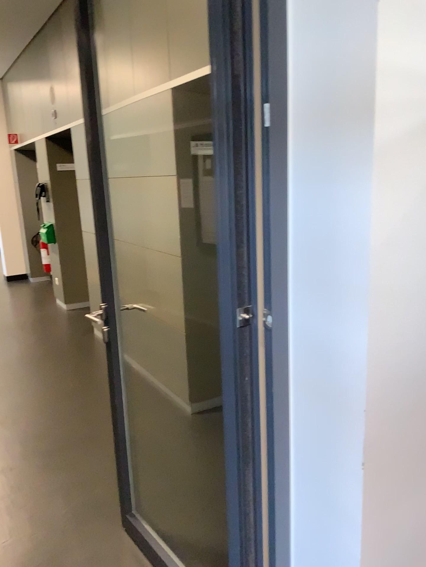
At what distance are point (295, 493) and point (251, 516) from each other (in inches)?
6.8

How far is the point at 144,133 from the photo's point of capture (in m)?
3.14

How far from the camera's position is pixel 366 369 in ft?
3.32

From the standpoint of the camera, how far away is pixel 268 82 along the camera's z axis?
110cm

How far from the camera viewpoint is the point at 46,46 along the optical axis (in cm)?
448

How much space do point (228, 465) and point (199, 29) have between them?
82.5 inches

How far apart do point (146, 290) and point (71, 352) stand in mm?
1290

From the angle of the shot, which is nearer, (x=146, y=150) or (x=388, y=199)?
(x=388, y=199)

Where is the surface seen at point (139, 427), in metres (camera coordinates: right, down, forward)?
(-0.47, 0.97, 3.05)

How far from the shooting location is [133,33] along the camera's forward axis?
287 centimetres

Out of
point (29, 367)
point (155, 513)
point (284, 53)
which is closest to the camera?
point (284, 53)

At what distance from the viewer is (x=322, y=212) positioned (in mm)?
1043

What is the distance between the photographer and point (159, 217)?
3.24 meters

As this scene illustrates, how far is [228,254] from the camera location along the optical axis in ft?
4.07

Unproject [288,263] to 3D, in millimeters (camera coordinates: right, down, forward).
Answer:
(186, -33, 1150)

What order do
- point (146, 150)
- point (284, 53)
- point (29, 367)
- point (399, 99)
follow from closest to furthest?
1. point (399, 99)
2. point (284, 53)
3. point (146, 150)
4. point (29, 367)

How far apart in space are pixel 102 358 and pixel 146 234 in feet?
4.68

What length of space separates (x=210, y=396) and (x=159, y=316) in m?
0.71

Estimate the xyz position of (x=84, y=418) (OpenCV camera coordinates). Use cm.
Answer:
(-87, 96, 320)

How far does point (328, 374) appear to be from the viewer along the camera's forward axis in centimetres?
111

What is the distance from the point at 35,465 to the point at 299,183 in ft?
7.79

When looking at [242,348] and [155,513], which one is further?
[155,513]
